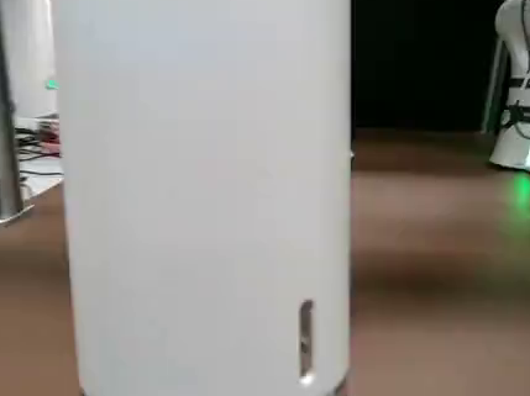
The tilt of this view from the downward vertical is 74 deg.
